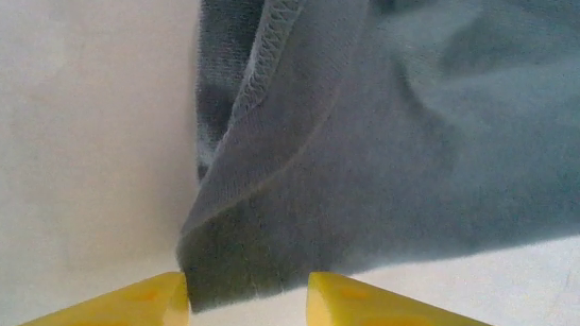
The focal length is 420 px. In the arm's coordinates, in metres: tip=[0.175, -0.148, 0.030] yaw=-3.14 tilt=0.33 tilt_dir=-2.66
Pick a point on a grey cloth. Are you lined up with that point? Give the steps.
Grey cloth: at (390, 64)
Where the gripper would land: (238, 273)
Offset right in the image ≈ 0.040 m
Offset up in the image ≈ 0.048 m
Image right, in the arm's axes = (cos(yaw), sin(yaw)) = (cos(-3.14), sin(-3.14)) = (-1.000, -0.002)
Image up, in the arm's axes = (-sin(yaw), cos(yaw)) = (0.002, -1.000)
Move = offset right × image right + offset up × image up = 0.040 × (-1.000, -0.002) + 0.048 × (0.002, -1.000) = (-0.040, -0.048) m
Goal = tip + move = (0.175, -0.148) + (-0.040, -0.048) = (0.135, -0.196) m
Distance to move = √((-0.040)² + (-0.048)²) = 0.062 m
Lined up (within 0.02 m)? 0.062 ≥ 0.02, so no
